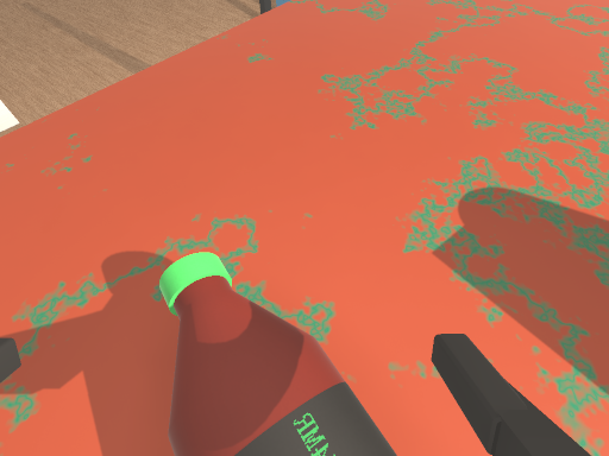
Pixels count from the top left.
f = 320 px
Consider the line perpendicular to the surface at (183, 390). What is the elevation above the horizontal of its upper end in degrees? 45
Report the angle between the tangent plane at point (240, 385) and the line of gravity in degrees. 87
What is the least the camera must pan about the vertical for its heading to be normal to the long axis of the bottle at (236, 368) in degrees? 56
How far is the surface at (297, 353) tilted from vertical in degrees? 51
